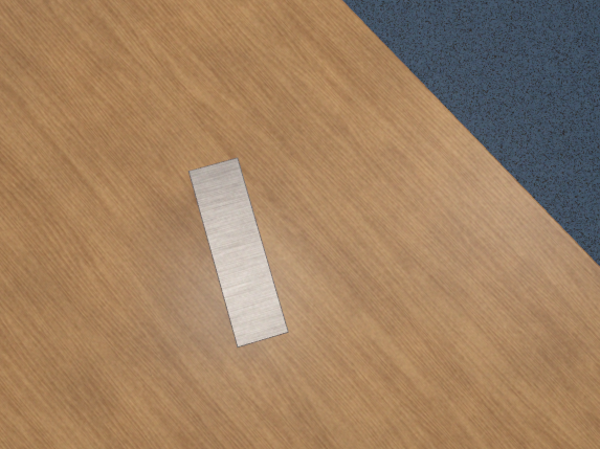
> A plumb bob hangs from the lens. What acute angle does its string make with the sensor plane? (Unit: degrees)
80 degrees
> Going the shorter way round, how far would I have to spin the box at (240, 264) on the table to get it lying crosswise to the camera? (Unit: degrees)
73 degrees
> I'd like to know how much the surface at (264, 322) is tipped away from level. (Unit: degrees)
0 degrees
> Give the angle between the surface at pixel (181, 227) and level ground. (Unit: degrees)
0 degrees
